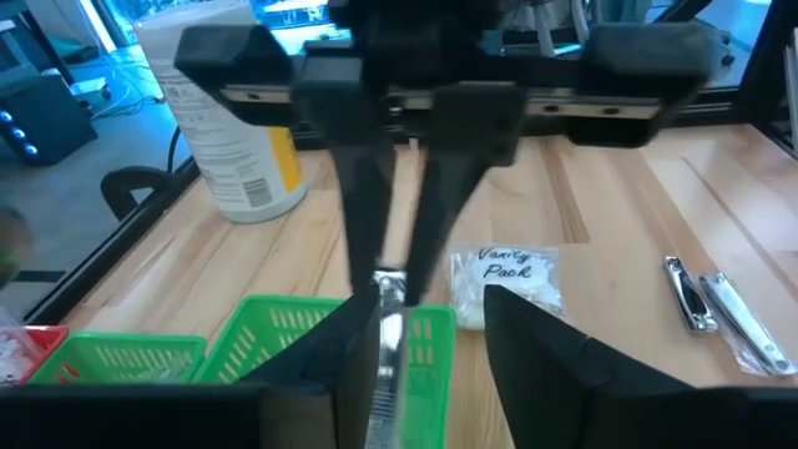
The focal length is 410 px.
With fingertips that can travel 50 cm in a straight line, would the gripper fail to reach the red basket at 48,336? no
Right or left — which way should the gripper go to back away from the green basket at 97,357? right
